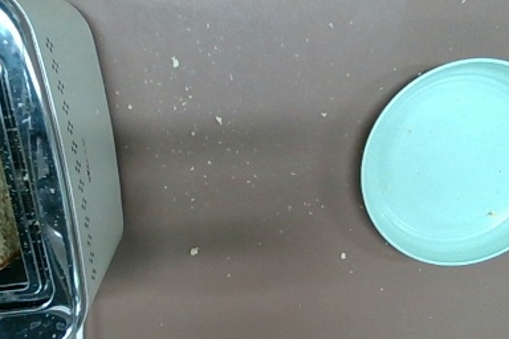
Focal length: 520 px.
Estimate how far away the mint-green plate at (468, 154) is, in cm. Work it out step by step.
Physical span ≈ 20.0 cm
Edges: (465, 60), (465, 264)
Apparent span = 264 - 60 = 204 px
Depth = focal length · physical span / apparent span = 520 · 20.0 / 204 = 51.0 cm
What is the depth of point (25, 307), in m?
0.332
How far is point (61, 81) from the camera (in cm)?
32.9
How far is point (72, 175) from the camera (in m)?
0.325
